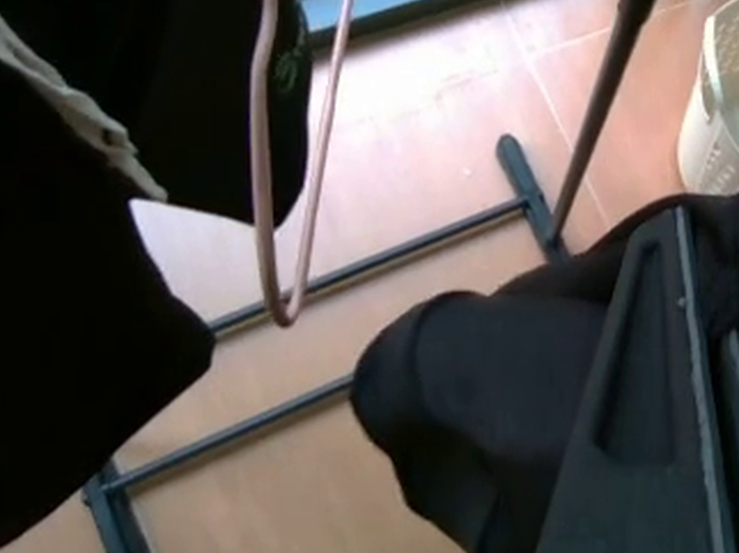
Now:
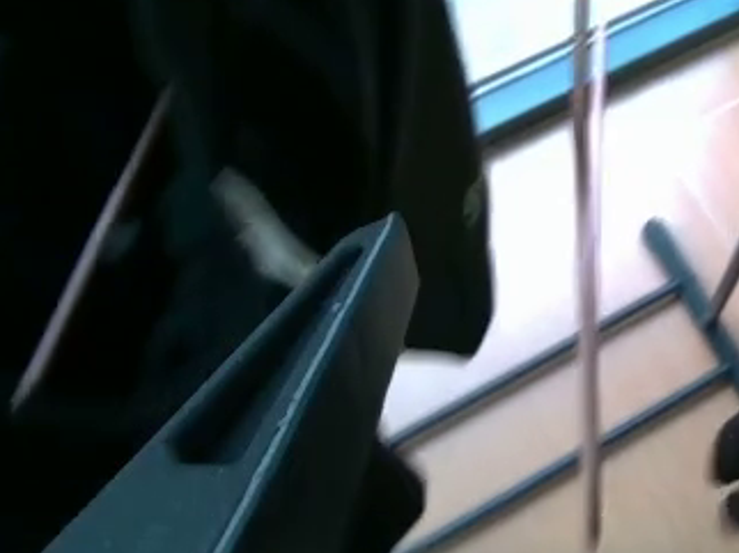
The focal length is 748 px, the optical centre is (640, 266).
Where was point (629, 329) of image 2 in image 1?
[470, 239]
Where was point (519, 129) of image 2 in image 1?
[382, 25]
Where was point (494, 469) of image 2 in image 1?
[317, 363]
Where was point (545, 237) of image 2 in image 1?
[396, 138]
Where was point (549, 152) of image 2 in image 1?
[412, 56]
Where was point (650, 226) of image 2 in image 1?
[504, 141]
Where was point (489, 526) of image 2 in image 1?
[306, 419]
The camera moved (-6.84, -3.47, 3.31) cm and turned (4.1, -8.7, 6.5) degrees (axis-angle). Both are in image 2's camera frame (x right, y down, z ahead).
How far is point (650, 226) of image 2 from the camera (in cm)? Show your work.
Same point in image 1: (504, 141)
Lens distortion: small
Without the rotation = (504, 141) rotated by (-4.1, 8.7, -6.5) degrees = (610, 206)
Disparity in x = 610 − 650 = -40 px
Pixels from centre = 610 − 640 = -30 px
Depth = (focal length × move right − pixels from centre × move ahead) / disparity = (748 × (-6.84) − (-30) × 3.31) / (-40) = (-5116.32 − (-99.3)) / (-40) = -5017.02 / (-40) = 125.4 cm
